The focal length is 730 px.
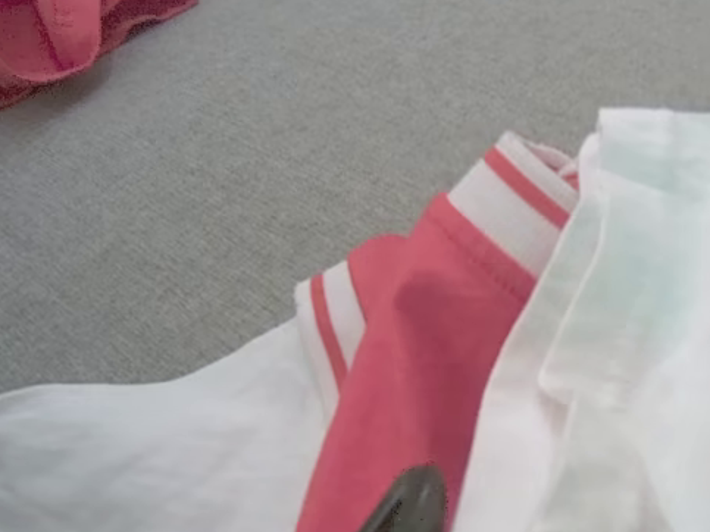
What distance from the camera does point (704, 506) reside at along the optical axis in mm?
98

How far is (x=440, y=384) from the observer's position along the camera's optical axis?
13.3 centimetres

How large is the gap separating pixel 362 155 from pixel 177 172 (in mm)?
63

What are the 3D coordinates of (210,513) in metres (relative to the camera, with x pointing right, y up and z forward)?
(-0.031, -0.053, 0.165)

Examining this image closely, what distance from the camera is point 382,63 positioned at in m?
0.299

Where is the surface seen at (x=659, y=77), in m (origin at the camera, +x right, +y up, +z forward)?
(0.103, 0.067, 0.250)

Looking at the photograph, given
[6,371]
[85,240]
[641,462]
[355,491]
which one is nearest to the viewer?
[641,462]

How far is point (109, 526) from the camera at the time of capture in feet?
0.567

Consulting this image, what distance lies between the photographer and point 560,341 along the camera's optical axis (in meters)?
0.121

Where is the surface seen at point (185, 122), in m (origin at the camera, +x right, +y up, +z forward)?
(-0.056, 0.048, 0.299)

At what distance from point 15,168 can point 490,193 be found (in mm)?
208

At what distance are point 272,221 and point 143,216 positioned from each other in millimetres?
46

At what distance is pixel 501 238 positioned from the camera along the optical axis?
150mm

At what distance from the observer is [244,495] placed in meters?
0.165

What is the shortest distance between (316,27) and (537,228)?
8.37 inches

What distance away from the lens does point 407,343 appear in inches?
5.35

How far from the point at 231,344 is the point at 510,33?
17.0 cm

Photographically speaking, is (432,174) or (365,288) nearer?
(365,288)

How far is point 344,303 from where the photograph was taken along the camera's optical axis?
184 millimetres

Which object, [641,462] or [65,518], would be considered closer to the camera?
[641,462]

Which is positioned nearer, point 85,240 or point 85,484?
point 85,484

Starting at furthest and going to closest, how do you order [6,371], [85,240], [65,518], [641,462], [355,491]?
[85,240], [6,371], [65,518], [355,491], [641,462]

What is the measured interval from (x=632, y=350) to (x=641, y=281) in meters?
0.015
